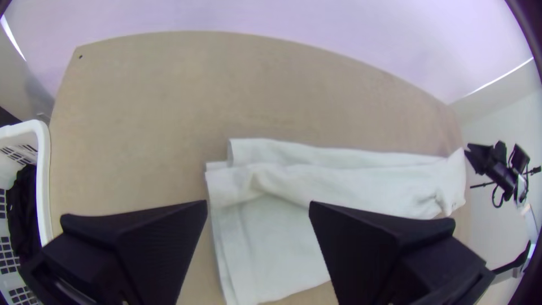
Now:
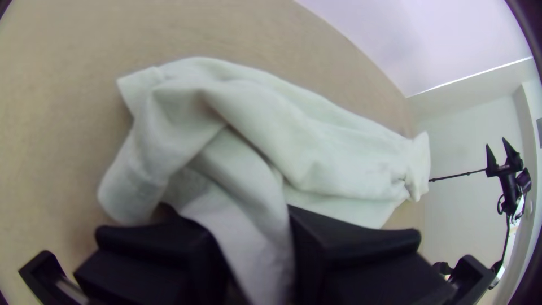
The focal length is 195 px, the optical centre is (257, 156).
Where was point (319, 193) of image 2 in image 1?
hidden
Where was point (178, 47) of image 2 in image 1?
[261, 137]
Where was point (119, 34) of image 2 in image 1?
[221, 131]
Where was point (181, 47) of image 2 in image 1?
[263, 136]
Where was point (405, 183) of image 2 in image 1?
[435, 200]
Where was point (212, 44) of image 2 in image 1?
[281, 130]
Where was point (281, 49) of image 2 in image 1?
[327, 118]
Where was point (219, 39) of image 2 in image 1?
[285, 124]
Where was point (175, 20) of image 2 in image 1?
[254, 114]
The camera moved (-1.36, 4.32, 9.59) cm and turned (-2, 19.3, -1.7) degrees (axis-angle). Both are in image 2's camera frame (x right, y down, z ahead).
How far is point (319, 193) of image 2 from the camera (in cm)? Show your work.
Match in image 1: hidden, so can't triangulate
Depth ~ 14.4 cm
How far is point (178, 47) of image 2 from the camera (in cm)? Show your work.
Match in image 1: (261, 137)
Lens distortion: too large to triangulate
Depth ~ 10.8 cm
